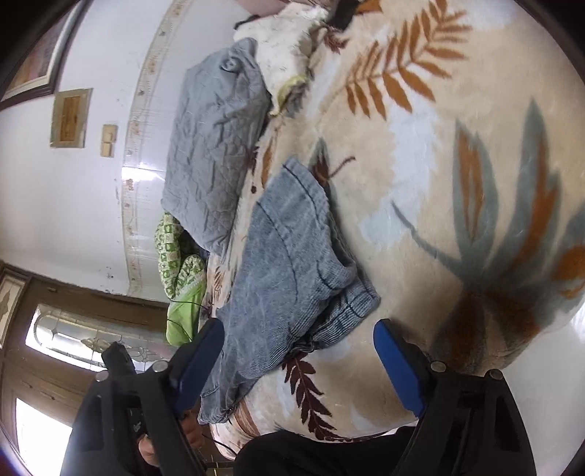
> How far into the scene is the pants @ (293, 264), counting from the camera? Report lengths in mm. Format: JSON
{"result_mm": 196}
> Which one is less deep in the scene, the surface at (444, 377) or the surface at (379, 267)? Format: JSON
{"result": "surface at (444, 377)"}
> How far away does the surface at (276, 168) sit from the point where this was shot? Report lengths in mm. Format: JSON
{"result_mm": 266}
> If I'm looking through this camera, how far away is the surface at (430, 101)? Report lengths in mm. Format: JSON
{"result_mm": 95}
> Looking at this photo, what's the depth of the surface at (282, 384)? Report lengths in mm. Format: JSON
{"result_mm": 214}
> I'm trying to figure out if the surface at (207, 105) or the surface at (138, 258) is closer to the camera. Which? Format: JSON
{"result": "surface at (207, 105)"}
